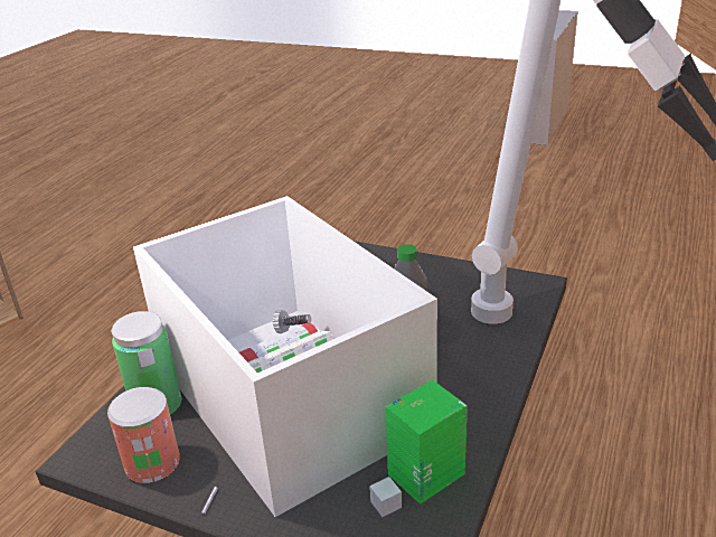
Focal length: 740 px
Out of the surface at (231, 260) and the can at (144, 434), which is closer in? Reply in plain English. I'd say the can at (144, 434).
What distance separates the cube at (386, 497) from the jar at (145, 355) (centimetres)? Reply in plain English. It comes to 38.2 cm.
I want to know how far the bolt at (285, 321) is from the can at (144, 434). Measure in centimetres. Reply in plain English. Approximately 32.6 cm.
Which one is closer up, the bolt at (285, 321) or the cube at (386, 497)? Reply in plain English. The cube is nearer.
